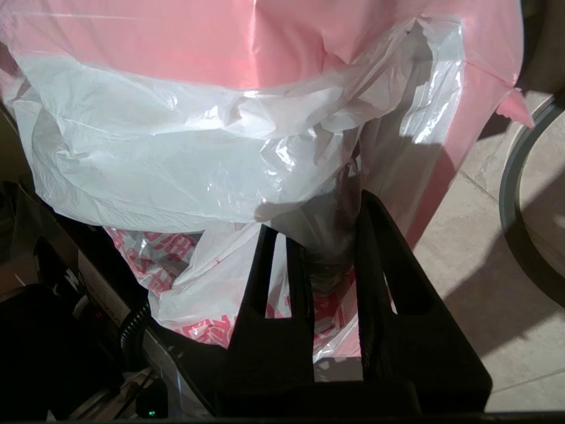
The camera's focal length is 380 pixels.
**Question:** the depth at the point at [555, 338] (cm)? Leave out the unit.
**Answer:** 39.2

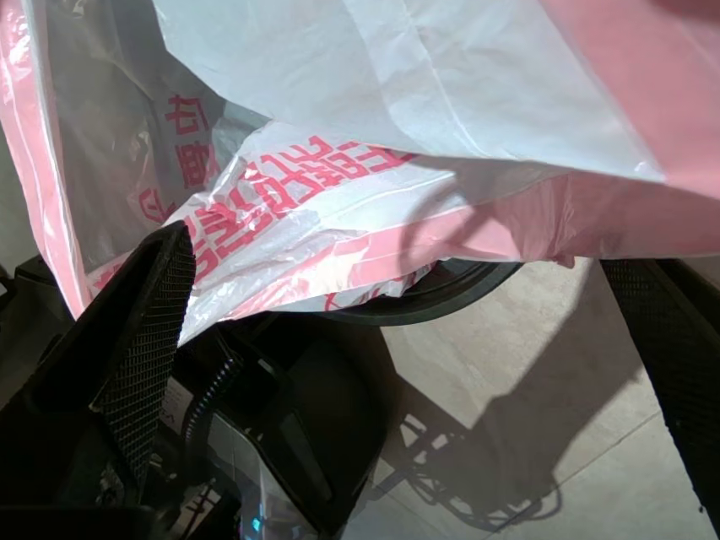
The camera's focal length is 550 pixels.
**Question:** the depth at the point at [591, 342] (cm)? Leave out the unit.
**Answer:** 56.4

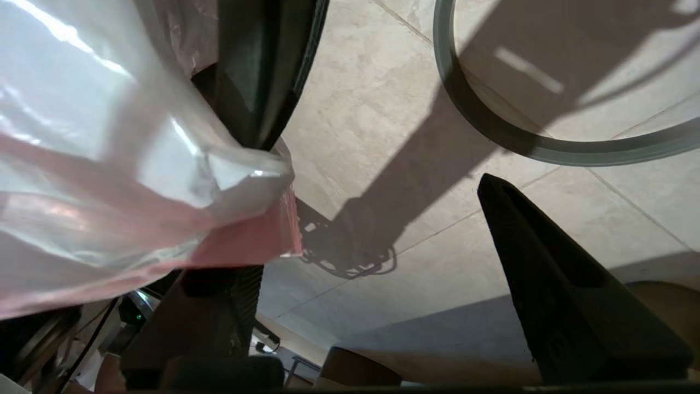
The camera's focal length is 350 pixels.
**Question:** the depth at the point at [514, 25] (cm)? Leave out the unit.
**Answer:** 29.3

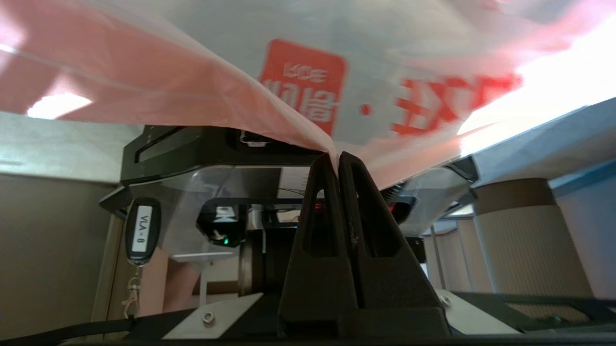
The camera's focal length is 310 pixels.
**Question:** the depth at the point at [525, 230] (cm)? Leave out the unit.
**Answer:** 100.1

